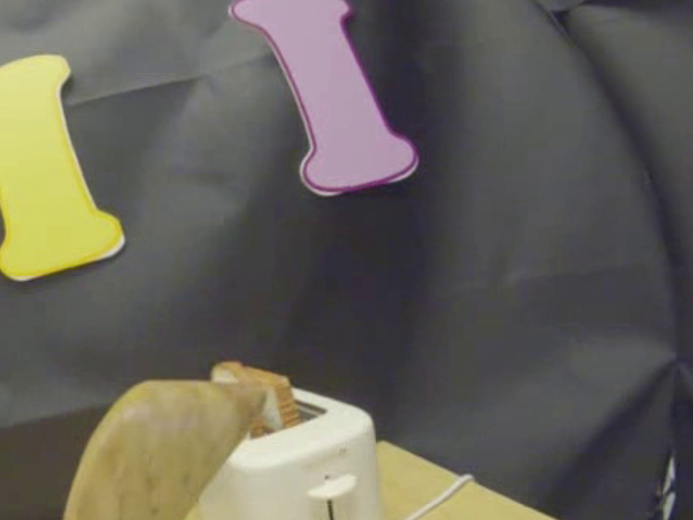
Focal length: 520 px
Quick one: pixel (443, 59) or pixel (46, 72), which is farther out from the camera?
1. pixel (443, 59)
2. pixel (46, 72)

1

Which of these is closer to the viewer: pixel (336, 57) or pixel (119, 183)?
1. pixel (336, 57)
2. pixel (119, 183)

2

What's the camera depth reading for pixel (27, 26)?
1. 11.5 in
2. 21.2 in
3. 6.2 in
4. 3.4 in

2

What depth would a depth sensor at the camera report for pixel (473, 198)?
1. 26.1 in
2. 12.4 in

1

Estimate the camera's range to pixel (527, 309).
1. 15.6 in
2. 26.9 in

2

